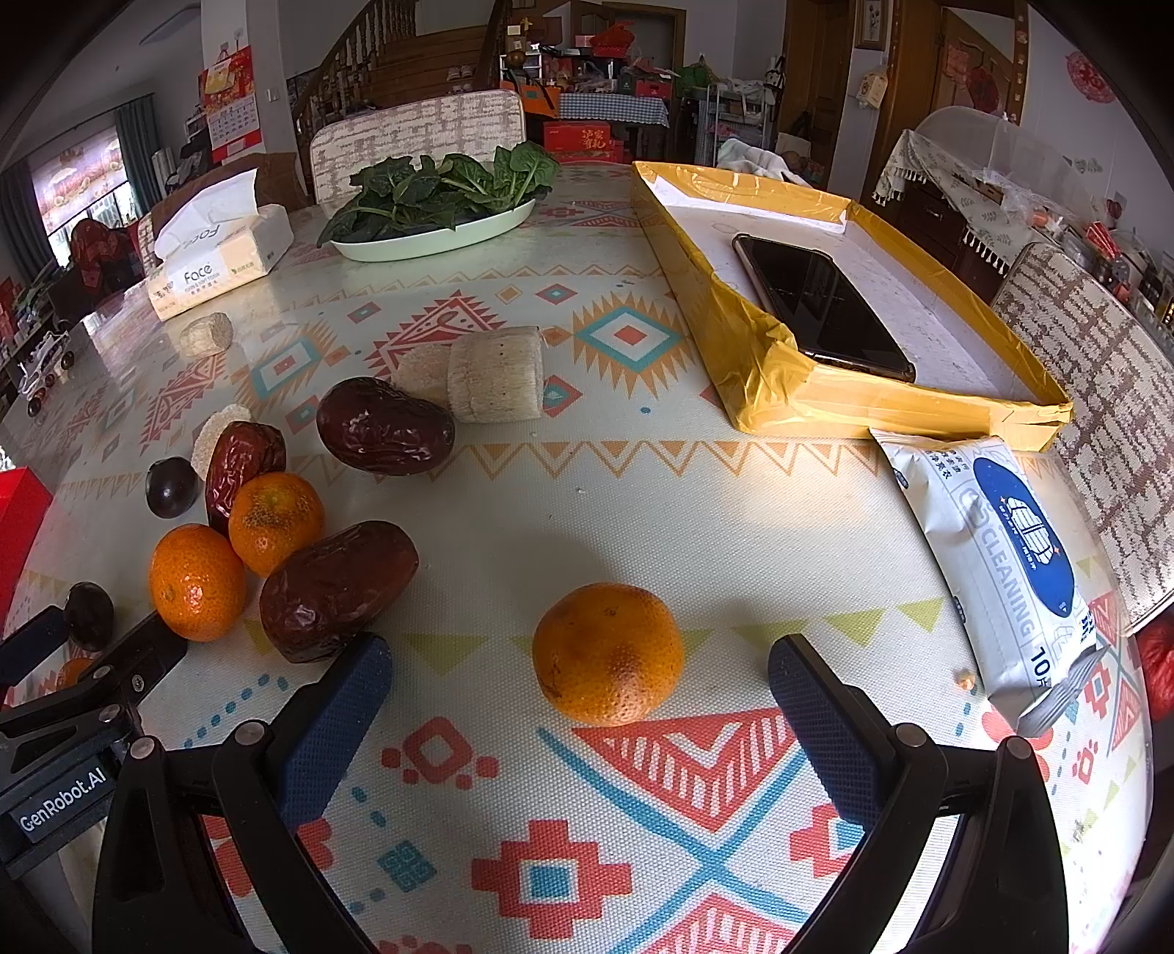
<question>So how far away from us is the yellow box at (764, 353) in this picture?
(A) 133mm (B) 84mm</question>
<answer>A</answer>
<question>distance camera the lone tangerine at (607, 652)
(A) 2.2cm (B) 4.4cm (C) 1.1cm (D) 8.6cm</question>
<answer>D</answer>
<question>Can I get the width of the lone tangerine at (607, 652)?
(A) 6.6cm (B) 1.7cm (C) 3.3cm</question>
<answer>C</answer>
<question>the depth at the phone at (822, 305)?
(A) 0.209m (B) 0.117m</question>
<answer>A</answer>
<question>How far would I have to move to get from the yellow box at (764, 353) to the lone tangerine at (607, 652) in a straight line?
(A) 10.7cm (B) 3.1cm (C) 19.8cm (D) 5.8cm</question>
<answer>A</answer>
